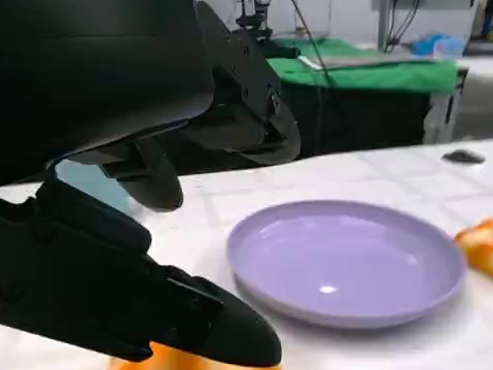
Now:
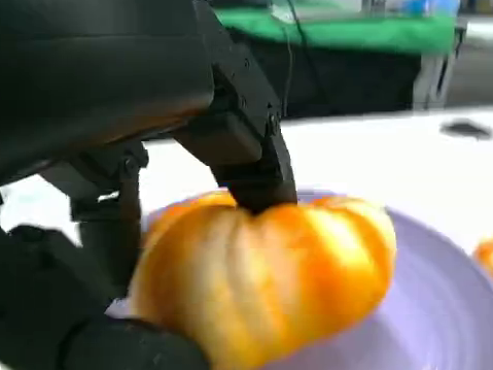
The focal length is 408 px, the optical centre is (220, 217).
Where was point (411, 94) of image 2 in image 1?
[422, 126]
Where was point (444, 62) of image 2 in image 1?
[450, 98]
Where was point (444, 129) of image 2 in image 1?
[444, 158]
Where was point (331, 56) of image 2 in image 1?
[353, 96]
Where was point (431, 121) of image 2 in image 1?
[434, 152]
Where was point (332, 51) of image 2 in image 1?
[354, 92]
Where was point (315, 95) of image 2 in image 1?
[339, 128]
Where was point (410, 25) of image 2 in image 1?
[418, 69]
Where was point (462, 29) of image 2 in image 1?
[465, 71]
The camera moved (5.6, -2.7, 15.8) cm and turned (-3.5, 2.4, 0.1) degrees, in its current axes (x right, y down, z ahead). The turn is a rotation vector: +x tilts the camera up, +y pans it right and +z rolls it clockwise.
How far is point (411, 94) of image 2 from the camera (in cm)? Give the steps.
Same point in image 1: (422, 126)
Lens distortion: small
Without the rotation = (422, 126) rotated by (3.5, -2.4, -0.1) degrees = (404, 101)
Disparity in x = 404 - 411 = -7 px, too small to triangulate
Depth ≈ 90.6 cm
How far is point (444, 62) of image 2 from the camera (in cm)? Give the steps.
Same point in image 1: (450, 98)
Lens distortion: small
Without the rotation = (450, 98) rotated by (3.5, -2.4, -0.1) degrees = (432, 73)
Disparity in x = 432 - 444 = -12 px
Pixels from centre = 432 - 220 = 212 px
Depth = (focal length × move right - pixels from centre × move ahead) / disparity = (408 × 5.6 - 212 × 15.8) / (-12) = (2284.8 - 3349.6) / (-12) = -1064.8 / (-12) = 88.7 cm
